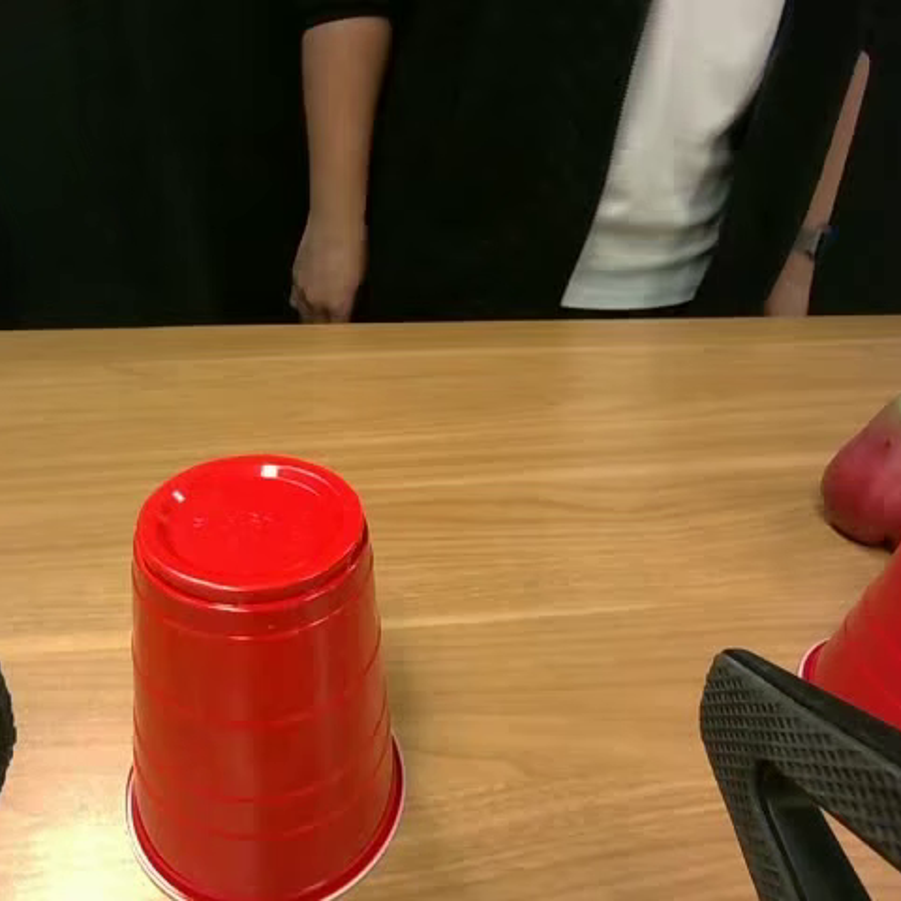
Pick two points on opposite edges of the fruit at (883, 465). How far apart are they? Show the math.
Actual size ≈ 6.8 cm
Edges: (883, 410), (883, 543)
Size in pixels = 543 - 410 = 133 px
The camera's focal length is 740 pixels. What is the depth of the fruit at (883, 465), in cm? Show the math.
Depth = focal length * actual size / size in pixels = 740 * 6.8 / 133 = 37.8 cm
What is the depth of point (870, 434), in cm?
37.2
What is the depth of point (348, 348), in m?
0.574
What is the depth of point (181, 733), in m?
0.192
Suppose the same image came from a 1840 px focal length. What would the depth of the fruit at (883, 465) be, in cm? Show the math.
Depth = focal length * actual size / size in pixels = 1840 * 6.8 / 133 = 94.1 cm
